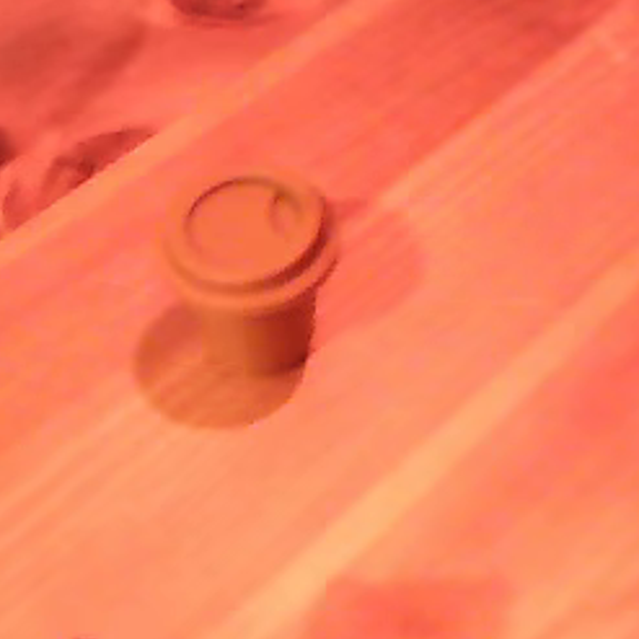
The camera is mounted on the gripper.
[request] The small brown coffee capsule at pixel (249,241) width (millimeters)? Reply in plain English.
[reply] I'd say 26 mm.
